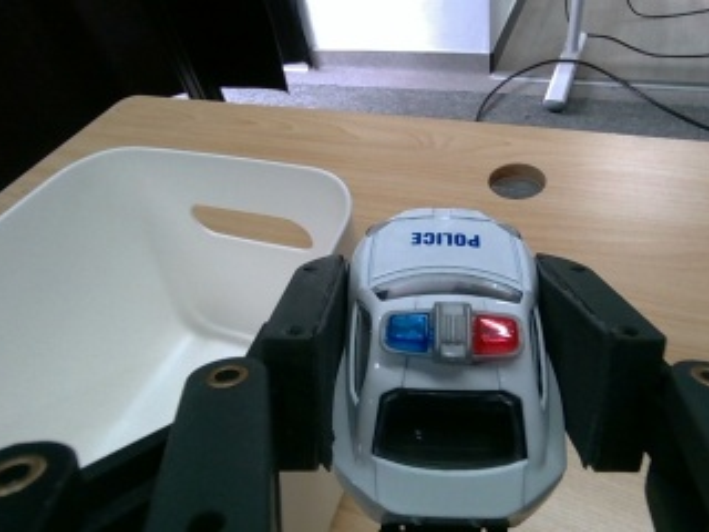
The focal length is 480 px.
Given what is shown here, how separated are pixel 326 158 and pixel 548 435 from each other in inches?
17.53

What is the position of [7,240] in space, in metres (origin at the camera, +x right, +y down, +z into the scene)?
(-0.175, -0.013, 0.259)

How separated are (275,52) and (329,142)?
1.119 m

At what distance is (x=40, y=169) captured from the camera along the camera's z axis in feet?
1.949

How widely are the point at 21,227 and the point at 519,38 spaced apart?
2003mm

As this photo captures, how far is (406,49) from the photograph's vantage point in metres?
1.843

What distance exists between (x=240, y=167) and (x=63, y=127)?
133.5 centimetres

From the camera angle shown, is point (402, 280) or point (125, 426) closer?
point (402, 280)

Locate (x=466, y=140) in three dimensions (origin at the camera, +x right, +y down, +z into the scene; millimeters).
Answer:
(111, -124, 468)

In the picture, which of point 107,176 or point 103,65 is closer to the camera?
point 107,176

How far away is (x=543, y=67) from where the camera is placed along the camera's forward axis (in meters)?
1.688

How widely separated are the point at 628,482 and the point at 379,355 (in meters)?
0.237

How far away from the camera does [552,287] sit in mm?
86

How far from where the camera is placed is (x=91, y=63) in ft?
4.482

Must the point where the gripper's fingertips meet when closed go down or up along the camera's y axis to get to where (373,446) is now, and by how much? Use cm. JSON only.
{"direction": "down", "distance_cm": 2.2}

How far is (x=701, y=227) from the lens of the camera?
33.9cm

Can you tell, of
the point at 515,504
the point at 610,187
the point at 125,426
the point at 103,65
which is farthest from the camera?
the point at 103,65

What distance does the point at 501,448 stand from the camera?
73mm

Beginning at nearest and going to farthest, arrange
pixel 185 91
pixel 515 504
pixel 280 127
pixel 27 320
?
pixel 515 504 < pixel 27 320 < pixel 280 127 < pixel 185 91

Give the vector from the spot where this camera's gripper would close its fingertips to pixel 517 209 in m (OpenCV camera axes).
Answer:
(0.117, -0.054, 0.281)

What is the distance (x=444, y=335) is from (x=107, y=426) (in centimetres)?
31.6

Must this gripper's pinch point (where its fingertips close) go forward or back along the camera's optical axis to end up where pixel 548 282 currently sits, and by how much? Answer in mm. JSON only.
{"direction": "back", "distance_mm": 24}

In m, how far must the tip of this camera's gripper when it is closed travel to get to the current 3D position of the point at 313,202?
0.144

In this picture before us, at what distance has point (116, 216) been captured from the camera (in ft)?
0.989

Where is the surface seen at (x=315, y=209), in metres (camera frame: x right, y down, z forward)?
(-0.019, -0.029, 0.246)

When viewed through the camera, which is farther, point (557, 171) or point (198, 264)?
point (557, 171)

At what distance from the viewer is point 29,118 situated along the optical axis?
4.144 ft
